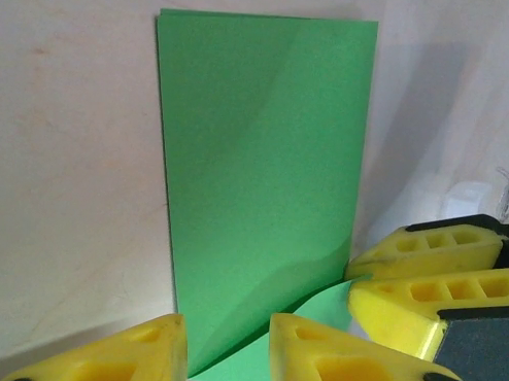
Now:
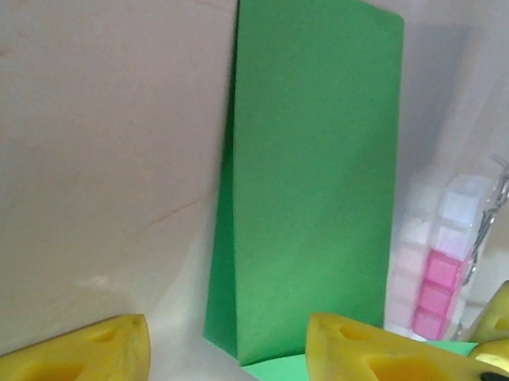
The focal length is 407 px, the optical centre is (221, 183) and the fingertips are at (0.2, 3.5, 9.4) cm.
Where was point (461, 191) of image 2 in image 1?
[461, 197]
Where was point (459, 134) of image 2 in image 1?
[456, 142]
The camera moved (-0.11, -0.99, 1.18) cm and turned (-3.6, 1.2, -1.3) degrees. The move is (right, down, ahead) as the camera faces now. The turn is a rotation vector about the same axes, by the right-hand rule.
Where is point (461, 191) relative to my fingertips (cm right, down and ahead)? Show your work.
In image 1: (461, 197)
Lens distortion: small
Corrected for the turn = (461, 197) rotated by (3.6, -1.2, 1.3) degrees = (449, 177)
Shift in y = 177 - 191 = -14 px
Pixels from centre = 177 - 183 = -6 px
Depth = (focal length × move down - pixels from centre × move ahead) / shift = (407 × (-0.99) - (-6) × 1.18) / (-14) = (-402.93 - (-7.08)) / (-14) = -395.85 / (-14) = 28.3 cm
Right of the camera ≈ 16.9 cm
Down from the camera ≈ 0.5 cm
From the fingertips = (right, down, depth) - fingertips = (16.9, 0.5, 28.3) - (0.2, 3.5, 9.4) = (16.7, -3.0, 18.9) cm
Would the fingertips close on that exact spot? no
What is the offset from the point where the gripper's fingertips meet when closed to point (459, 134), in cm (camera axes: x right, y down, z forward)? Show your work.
In image 1: (456, 142)
Lens distortion: small
Corrected for the turn = (456, 142) rotated by (3.6, -1.2, 1.3) degrees = (448, 122)
Shift in y = 122 - 134 = -12 px
Pixels from centre = 122 - 183 = -61 px
Depth = (focal length × move down - pixels from centre × move ahead) / shift = (407 × (-0.99) - (-61) × 1.18) / (-12) = (-402.93 - (-71.98)) / (-12) = -330.95 / (-12) = 27.6 cm
Right of the camera ≈ 16.3 cm
Down from the camera ≈ -3.4 cm
From the fingertips = (right, down, depth) - fingertips = (16.3, -3.4, 27.6) - (0.2, 3.5, 9.4) = (16.1, -6.9, 18.2) cm
Would the fingertips close on that exact spot? no
